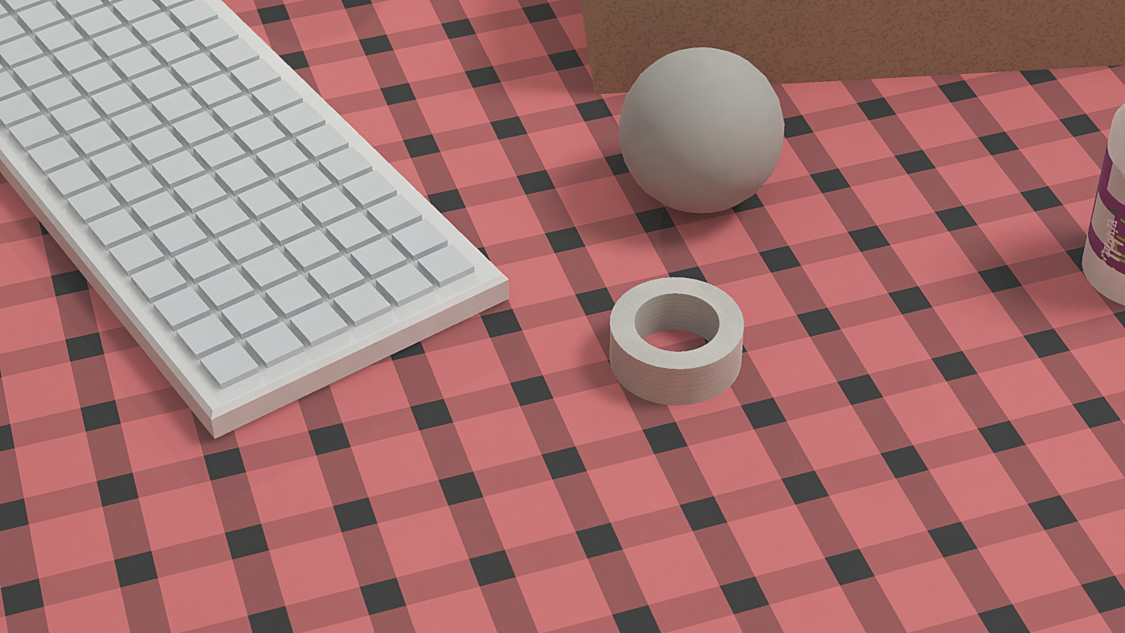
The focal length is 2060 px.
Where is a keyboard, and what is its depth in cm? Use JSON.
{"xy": [222, 202], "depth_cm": 82.9}
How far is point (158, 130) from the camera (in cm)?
86.4
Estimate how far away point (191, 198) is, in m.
0.831
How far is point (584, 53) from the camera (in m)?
0.930
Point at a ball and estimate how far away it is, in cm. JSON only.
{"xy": [701, 130], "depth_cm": 80.1}
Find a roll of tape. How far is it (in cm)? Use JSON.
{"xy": [676, 368], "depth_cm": 75.5}
